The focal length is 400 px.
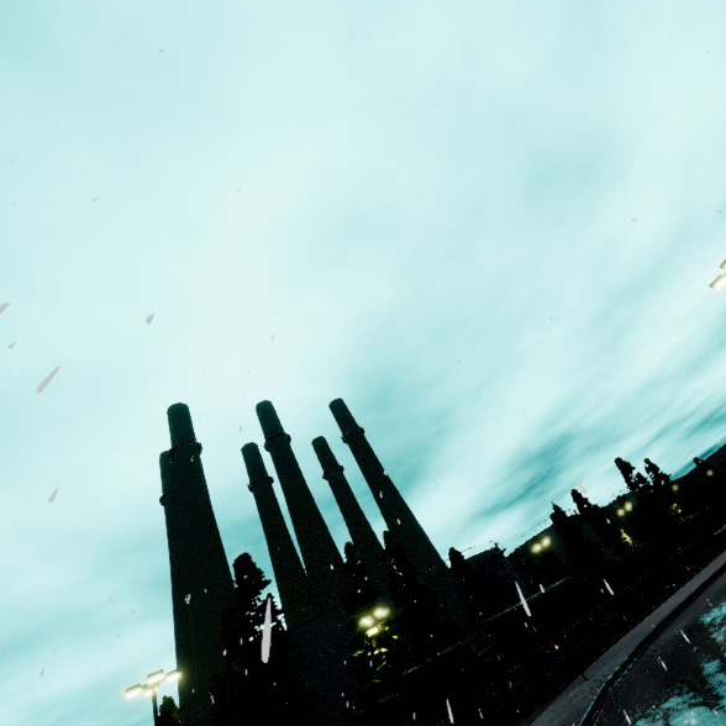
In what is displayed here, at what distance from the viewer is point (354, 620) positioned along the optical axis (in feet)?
106

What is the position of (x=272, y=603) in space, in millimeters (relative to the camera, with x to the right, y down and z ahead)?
(-7846, 20821, 33956)

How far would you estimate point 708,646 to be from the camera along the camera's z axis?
1444 centimetres

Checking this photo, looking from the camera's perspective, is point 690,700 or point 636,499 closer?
point 690,700

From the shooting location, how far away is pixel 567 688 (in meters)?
23.3

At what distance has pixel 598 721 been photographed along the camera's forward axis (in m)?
14.2

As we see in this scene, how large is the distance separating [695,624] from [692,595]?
1018 cm

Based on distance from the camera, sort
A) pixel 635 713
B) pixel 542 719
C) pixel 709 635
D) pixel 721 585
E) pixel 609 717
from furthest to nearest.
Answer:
pixel 721 585 > pixel 542 719 > pixel 709 635 > pixel 609 717 > pixel 635 713

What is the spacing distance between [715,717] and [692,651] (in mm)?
8741

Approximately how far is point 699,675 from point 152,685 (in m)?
23.5

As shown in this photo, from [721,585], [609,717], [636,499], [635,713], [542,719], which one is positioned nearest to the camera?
[635,713]

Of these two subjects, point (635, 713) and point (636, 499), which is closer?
point (635, 713)

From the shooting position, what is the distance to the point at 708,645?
47.9 feet

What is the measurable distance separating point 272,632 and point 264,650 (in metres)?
38.1

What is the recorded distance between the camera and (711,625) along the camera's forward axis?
55.8 ft

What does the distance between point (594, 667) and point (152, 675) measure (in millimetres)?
25345

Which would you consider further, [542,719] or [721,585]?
[721,585]

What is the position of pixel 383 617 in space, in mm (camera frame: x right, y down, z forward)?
(1704, 21514, 32954)

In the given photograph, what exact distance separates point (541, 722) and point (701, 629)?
28.4 feet

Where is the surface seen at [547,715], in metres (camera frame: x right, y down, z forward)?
(9.25, 17.72, 19.52)

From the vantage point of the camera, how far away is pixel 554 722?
1693 centimetres

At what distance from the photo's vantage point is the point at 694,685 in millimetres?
11487

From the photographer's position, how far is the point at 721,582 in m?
25.8
